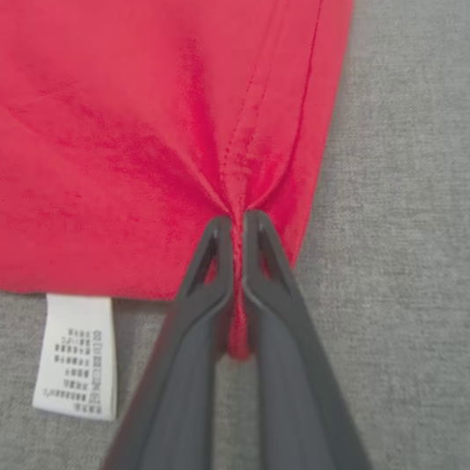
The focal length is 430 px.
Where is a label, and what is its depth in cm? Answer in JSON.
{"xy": [76, 356], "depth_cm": 11.4}
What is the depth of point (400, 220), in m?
0.119
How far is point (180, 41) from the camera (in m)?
0.165
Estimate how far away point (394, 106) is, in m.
0.138
